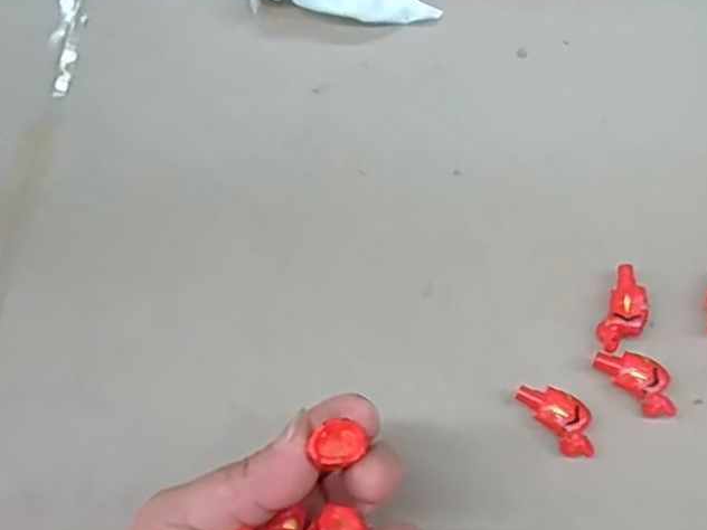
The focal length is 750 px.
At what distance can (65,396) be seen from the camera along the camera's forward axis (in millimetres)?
355

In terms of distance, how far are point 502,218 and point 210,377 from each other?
14.6cm

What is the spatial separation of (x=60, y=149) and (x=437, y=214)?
0.18m

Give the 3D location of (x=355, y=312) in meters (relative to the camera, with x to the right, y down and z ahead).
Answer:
(0.003, 0.021, 0.337)

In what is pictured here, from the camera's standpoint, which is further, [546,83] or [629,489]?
[546,83]

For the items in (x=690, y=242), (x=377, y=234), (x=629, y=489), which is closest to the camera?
(x=629, y=489)

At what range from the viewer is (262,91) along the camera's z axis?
1.248 feet

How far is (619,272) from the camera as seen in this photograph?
1.018ft

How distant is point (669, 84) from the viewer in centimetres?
35.0

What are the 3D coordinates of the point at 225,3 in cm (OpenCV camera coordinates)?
(-5.9, -13.1, 40.9)

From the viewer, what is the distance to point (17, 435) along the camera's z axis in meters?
0.35

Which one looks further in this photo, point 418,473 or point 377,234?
point 377,234

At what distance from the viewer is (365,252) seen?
0.35 metres

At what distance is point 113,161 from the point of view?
1.232 ft

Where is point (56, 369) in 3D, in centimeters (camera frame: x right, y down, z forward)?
(-12.1, 4.6, 35.6)

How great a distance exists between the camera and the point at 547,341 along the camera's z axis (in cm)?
31.0

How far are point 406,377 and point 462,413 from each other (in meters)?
0.03

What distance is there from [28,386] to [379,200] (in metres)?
0.17

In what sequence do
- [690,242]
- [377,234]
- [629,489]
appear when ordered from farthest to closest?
1. [377,234]
2. [690,242]
3. [629,489]

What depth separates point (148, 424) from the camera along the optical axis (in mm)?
346

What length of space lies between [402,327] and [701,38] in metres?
0.21

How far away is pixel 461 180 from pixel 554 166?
44 millimetres

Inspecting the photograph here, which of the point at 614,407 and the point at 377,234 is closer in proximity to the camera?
the point at 614,407
